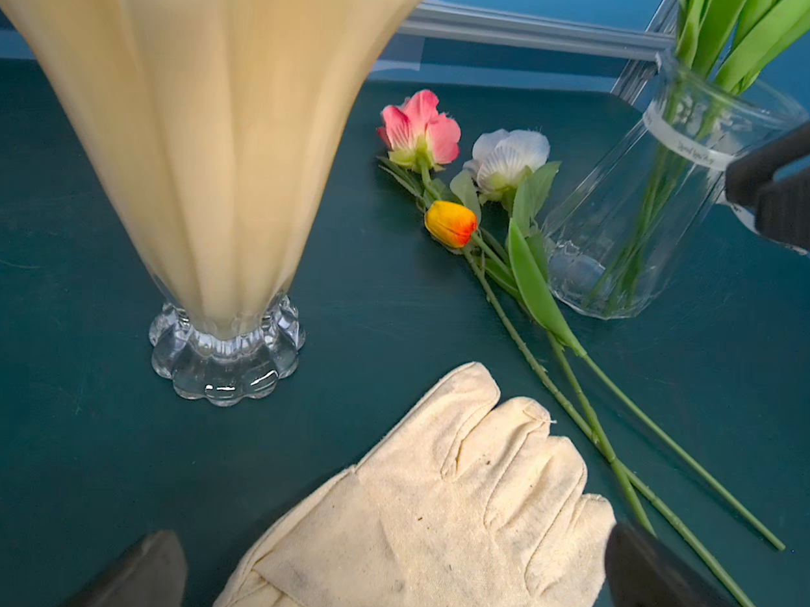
Q1. The gripper tips — how far from the glove at (449, 541)? Give it in cm. Reply in plain English.
A1. About 16 cm from the glove at (449, 541).

Q2. How far is the green stem at (588, 359) from where the fingertips are? Give it in cm. Reply in plain English.
A2. It measures 27 cm.

Q3. Which direction and how far sideways to align the fingertips with the orange tulip at (449, 219)? Give it in cm. Reply in plain English.
A3. Looks like 4 cm right.

Q4. Along the gripper's pointing direction, how far is the fingertip plane from the orange tulip at (449, 219)? Give it in cm. Reply in plain English.
A4. About 28 cm, forward only.

